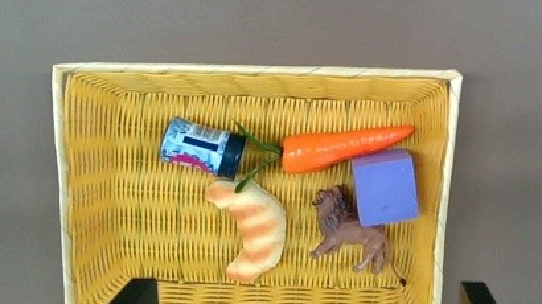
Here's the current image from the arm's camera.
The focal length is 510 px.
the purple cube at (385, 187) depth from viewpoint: 50.5 centimetres
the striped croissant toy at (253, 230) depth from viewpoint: 53.2 centimetres
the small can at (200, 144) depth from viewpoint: 51.0 centimetres
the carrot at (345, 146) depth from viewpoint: 53.1 centimetres
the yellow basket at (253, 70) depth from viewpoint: 47.7 centimetres
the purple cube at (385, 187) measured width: 6.2 centimetres
